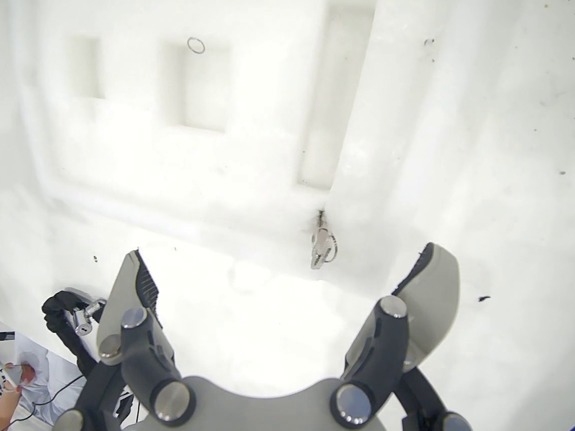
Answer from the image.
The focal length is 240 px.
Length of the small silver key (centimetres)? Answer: Around 3.2cm, longest side.
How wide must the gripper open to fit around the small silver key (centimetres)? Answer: That'd be about 1.5cm.
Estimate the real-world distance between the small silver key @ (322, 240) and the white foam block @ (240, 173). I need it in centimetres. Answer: Estimated: 6.9cm.
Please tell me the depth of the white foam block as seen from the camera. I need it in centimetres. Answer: Looks like 15.8cm.
